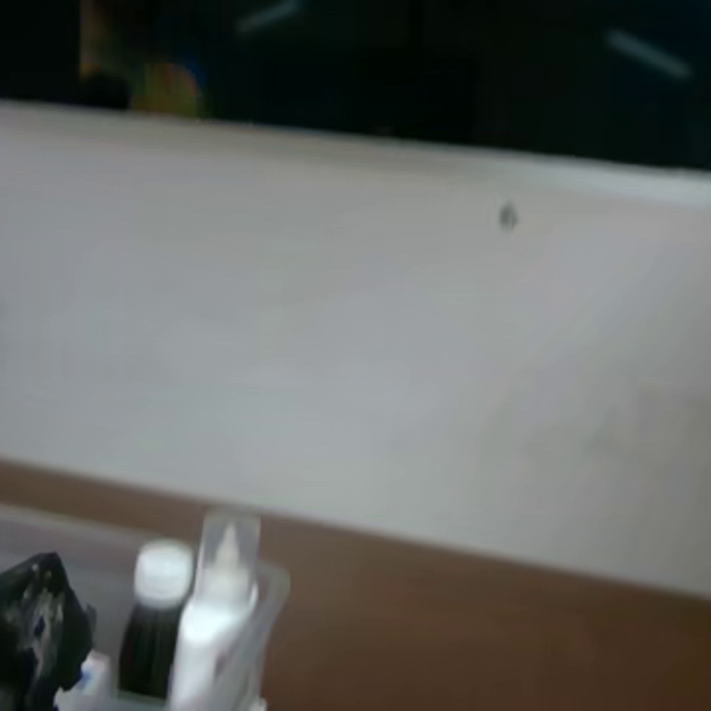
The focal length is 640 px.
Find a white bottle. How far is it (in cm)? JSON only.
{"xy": [216, 613], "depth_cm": 34.3}
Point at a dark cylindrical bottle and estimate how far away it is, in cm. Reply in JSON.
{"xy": [162, 565], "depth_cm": 35.6}
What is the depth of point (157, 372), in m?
0.688
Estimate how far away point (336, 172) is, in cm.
61.5
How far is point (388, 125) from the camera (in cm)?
60.9
